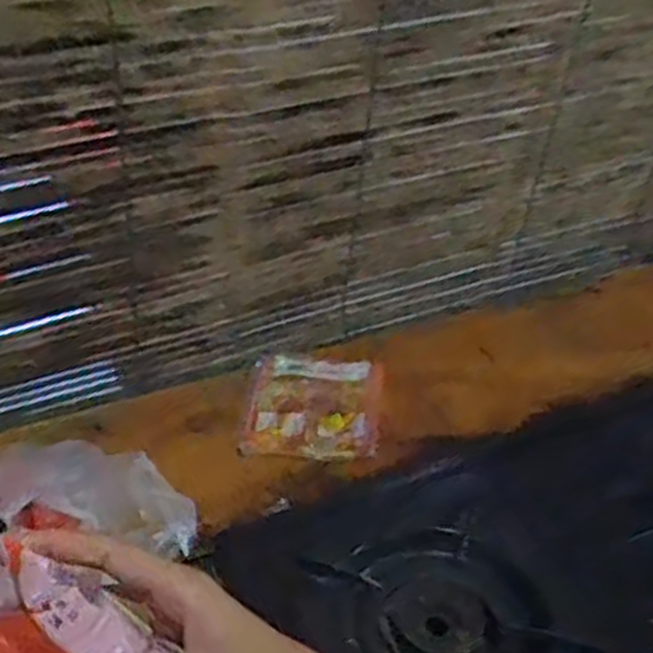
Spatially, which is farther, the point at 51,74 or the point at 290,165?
the point at 290,165

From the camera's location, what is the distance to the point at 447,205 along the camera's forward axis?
1.037 m

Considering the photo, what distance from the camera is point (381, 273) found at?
1.033 meters

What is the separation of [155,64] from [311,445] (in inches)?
14.56

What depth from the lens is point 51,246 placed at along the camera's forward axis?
0.788 meters

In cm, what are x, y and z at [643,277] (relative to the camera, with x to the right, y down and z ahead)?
(41.9, -6.2, 114.6)

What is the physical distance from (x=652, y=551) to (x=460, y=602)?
18.7 centimetres

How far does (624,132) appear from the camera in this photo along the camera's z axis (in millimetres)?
1093

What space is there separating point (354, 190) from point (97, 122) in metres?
0.291

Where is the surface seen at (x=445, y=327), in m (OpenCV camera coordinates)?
(0.135, 0.003, 0.973)

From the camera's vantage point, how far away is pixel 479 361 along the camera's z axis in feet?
3.203

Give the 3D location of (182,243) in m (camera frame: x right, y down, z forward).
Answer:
(-0.143, -0.081, 0.859)

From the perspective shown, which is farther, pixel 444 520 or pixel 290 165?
pixel 290 165

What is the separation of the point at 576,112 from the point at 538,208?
12.3 centimetres

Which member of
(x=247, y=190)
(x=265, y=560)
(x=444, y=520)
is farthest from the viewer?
(x=247, y=190)

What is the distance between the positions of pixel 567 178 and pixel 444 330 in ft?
0.924

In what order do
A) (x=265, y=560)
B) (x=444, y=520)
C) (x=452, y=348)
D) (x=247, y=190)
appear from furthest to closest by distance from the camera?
(x=452, y=348)
(x=247, y=190)
(x=444, y=520)
(x=265, y=560)

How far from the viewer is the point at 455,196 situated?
1.029m

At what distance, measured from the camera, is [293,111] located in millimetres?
834

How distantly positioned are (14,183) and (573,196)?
669mm

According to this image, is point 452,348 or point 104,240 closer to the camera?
point 104,240

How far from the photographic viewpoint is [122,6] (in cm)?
69.7

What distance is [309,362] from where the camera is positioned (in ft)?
3.042
